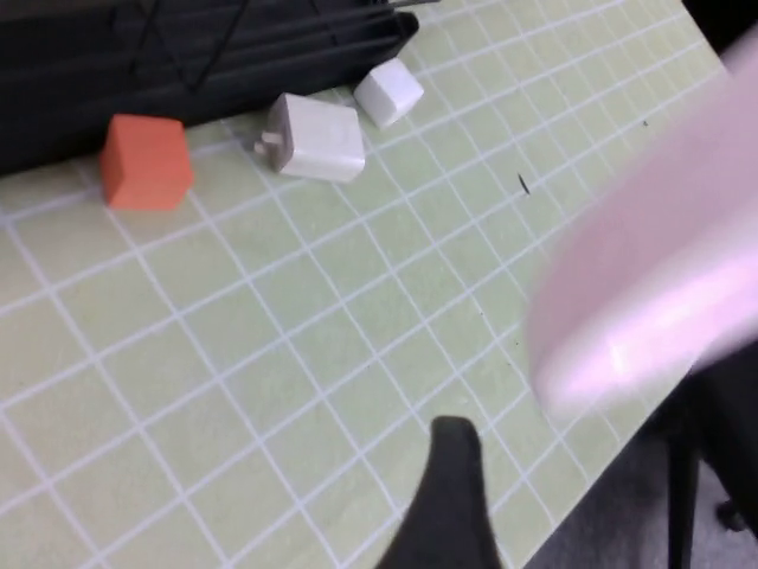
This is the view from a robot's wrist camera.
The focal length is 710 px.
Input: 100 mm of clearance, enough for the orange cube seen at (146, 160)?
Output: yes
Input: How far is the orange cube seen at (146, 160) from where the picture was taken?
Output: 368 mm
